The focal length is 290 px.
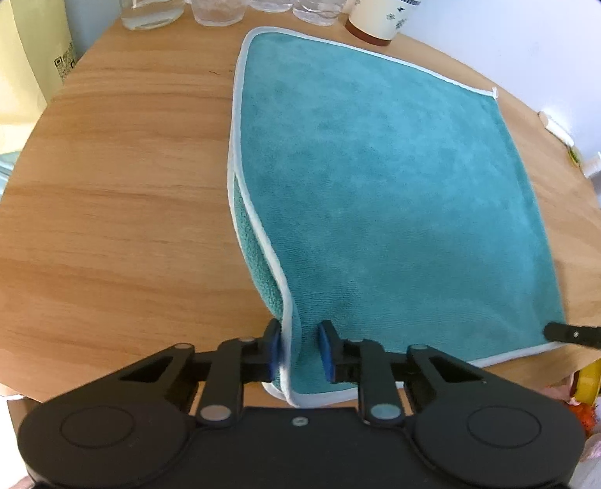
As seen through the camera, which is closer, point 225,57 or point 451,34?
point 225,57

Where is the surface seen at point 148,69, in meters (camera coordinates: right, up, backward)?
(-0.123, 0.144, -0.184)

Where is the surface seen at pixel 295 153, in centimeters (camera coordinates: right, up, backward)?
(-0.3, 5.8, -17.8)

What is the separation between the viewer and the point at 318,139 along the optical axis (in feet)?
0.612

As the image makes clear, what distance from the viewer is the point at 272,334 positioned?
0.110 meters

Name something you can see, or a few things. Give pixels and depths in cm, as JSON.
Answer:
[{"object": "wooden bench", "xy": [115, 208], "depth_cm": 14.5}]

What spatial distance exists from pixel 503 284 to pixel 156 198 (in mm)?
251

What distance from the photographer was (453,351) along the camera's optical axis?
160 mm

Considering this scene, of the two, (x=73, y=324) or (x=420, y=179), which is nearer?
(x=73, y=324)

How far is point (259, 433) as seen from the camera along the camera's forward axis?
5.0 cm

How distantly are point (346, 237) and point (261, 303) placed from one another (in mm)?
62

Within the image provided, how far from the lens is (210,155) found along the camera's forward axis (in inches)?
6.66

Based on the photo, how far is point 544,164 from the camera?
0.927 ft

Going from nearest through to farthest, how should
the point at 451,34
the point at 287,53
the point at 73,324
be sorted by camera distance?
1. the point at 73,324
2. the point at 287,53
3. the point at 451,34

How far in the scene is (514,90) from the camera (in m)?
0.358

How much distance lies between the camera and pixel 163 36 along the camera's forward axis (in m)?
0.201

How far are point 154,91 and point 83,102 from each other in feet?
0.202

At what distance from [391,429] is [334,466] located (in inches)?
0.63
